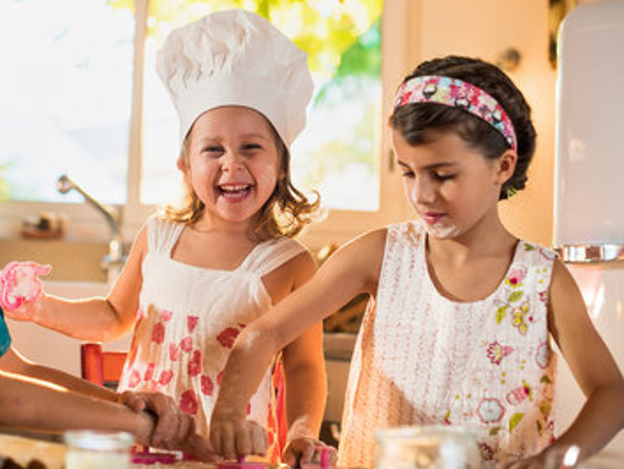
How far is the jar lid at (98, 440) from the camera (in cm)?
71.3
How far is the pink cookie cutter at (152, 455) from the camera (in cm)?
98.8
